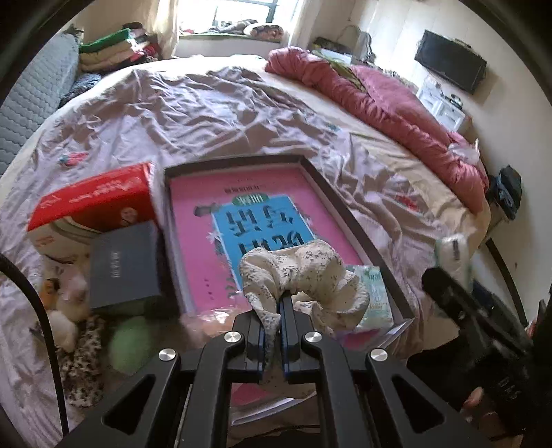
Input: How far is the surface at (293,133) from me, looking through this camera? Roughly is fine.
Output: 44 centimeters
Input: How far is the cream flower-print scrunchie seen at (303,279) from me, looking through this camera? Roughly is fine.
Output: 12 centimeters
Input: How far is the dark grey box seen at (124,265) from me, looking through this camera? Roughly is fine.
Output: 14 centimeters
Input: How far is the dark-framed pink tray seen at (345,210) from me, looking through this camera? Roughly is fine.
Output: 28 centimeters
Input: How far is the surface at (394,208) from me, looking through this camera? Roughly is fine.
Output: 33 centimeters
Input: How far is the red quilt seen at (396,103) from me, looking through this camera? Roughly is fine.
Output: 61 centimeters
